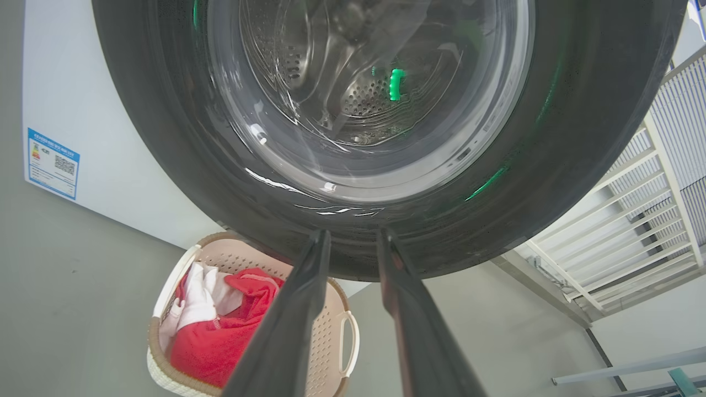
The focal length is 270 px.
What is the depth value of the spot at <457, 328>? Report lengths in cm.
107.3 centimeters
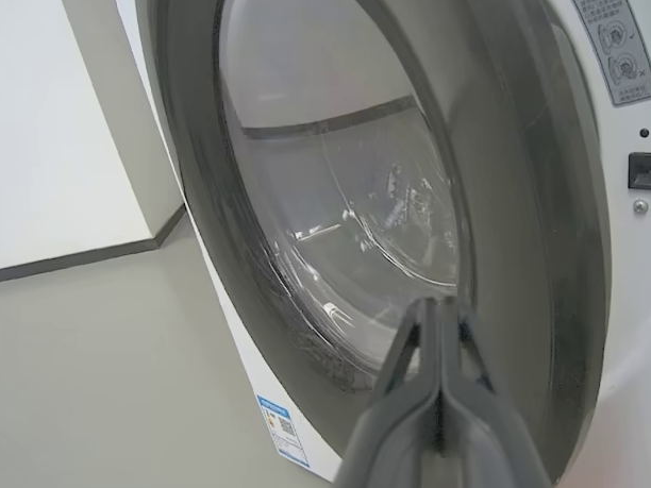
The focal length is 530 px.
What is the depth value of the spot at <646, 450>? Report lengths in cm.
33.4 centimeters
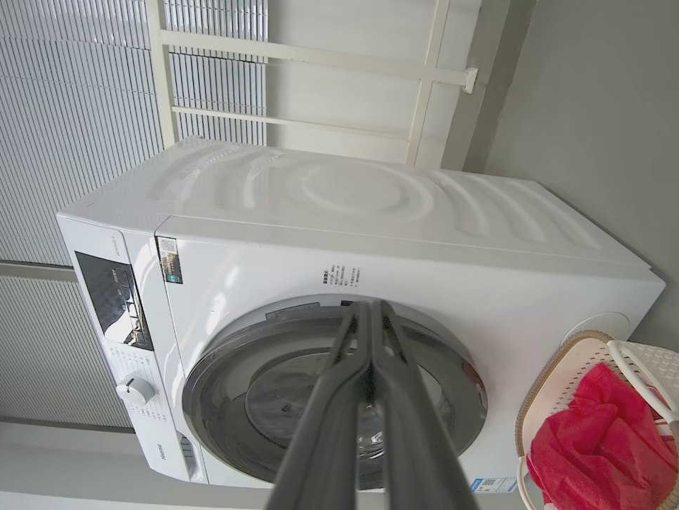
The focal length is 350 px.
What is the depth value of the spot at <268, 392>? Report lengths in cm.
54.9 centimeters
